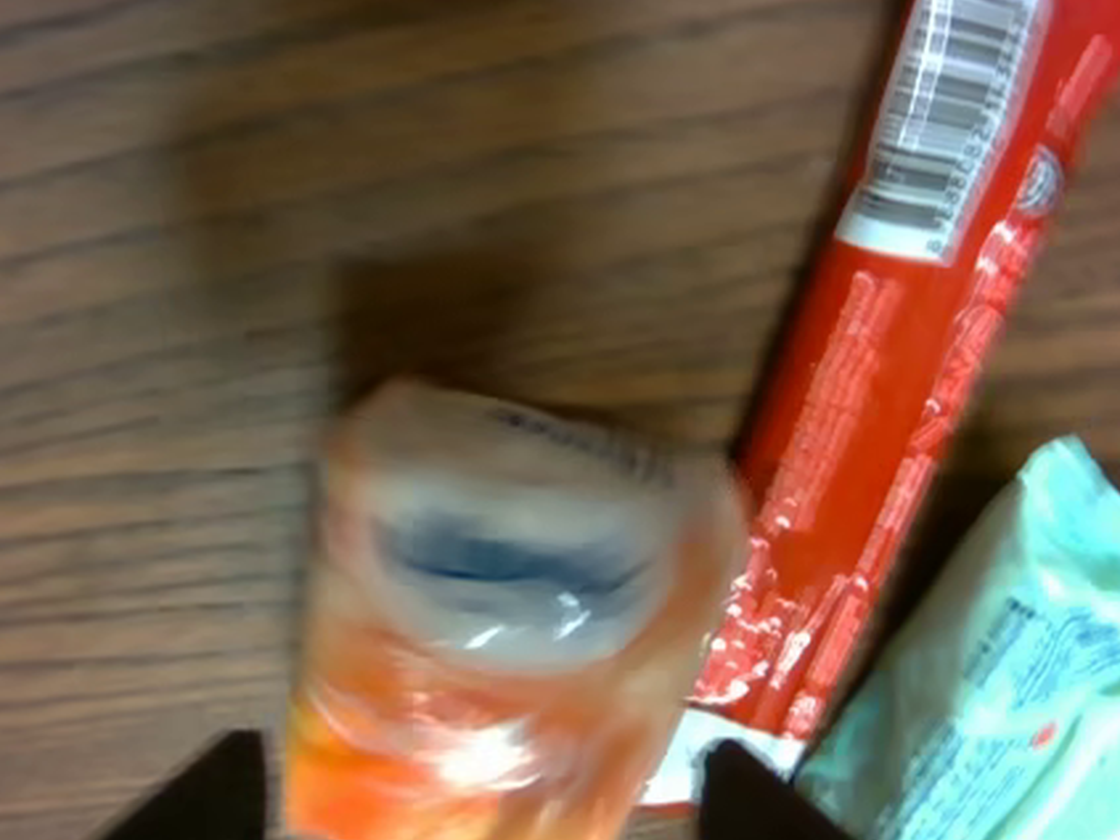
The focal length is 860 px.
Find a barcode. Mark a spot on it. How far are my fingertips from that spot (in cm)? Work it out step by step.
Where the fingertips would meet: at (488, 781), depth ≈ 9.5 cm
Barcode: at (941, 125), depth ≈ 10.5 cm
Forward = object depth − fingertip depth = 10.5 − 9.5 = 1.0 cm
Right of the fingertips ≈ 5.6 cm
Down from the fingertips ≈ -7.7 cm
Distance = √(forward² + right² + down²) = √(1.0² + 5.6² + (-7.7)²) = 9.6 cm
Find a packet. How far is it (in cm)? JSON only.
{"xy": [1094, 719], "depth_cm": 14.0}
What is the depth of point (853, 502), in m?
0.129
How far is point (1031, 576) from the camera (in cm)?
12.3
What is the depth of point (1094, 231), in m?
0.122
